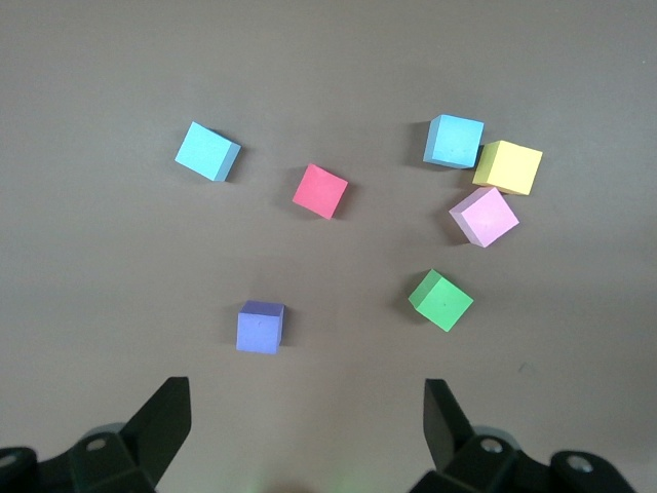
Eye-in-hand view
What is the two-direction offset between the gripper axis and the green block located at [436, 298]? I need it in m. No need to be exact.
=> Right 0.16 metres, down 0.04 metres.
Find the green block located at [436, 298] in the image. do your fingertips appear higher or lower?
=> Lower.
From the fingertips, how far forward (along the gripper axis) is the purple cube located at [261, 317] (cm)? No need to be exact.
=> Around 41 centimetres.
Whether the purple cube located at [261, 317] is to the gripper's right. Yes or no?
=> No.
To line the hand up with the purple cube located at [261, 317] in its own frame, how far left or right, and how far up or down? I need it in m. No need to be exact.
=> Left 0.09 metres, down 0.07 metres.
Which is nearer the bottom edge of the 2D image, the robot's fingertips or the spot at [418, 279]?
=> The robot's fingertips.
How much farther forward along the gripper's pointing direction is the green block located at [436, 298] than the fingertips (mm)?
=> Around 408 millimetres.
